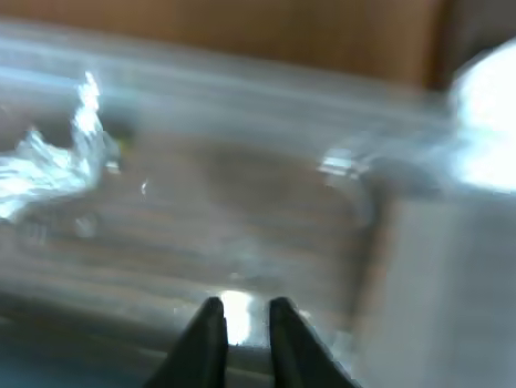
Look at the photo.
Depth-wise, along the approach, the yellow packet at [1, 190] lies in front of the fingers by 10.2 cm.
